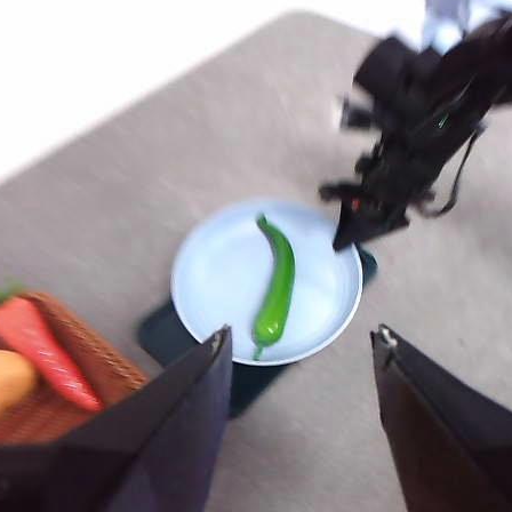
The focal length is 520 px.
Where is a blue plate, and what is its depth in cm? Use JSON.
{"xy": [223, 263], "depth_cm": 64.1}
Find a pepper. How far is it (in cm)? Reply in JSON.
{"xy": [271, 317], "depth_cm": 56.0}
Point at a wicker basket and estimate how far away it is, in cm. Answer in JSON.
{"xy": [46, 415], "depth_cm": 51.4}
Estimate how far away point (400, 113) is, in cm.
47.3
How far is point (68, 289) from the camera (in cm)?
63.1
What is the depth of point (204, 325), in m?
0.58
